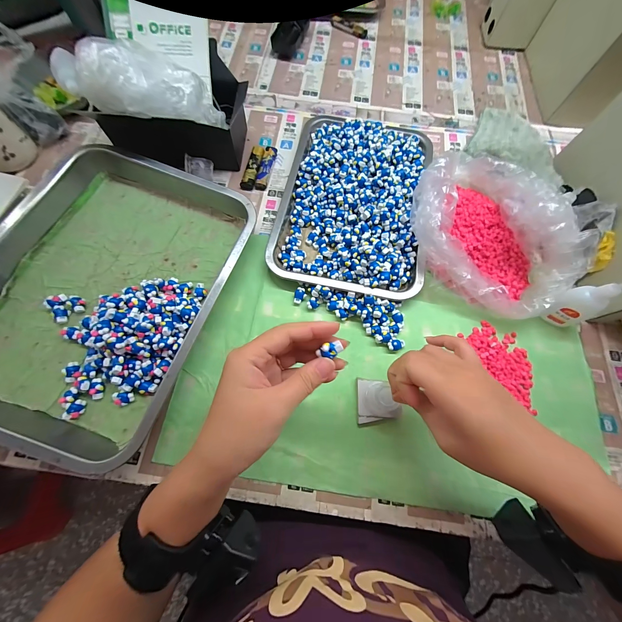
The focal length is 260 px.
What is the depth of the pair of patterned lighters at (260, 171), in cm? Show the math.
Edge pixels: (265, 147), (251, 190)
True size ≈ 7.3 cm
Size in pixels = sqrt((265 - 251)^2 + (190 - 147)^2) = 45 px
Distance = focal length * true size / size in pixels = 260 * 7.3 / 45 = 42.2 cm
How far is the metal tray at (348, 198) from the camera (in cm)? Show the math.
Edge pixels: (348, 120), (348, 291)
True size ≈ 25.2 cm
Size in pixels = 291 - 120 = 171 px
Distance = focal length * true size / size in pixels = 260 * 25.2 / 171 = 38.3 cm
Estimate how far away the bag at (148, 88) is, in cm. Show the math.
Edge pixels: (50, 69), (208, 89)
True size ≈ 20.7 cm
Size in pixels = sqrt((208 - 50)^2 + (89 - 69)^2) = 159 px
Distance = focal length * true size / size in pixels = 260 * 20.7 / 159 = 33.8 cm
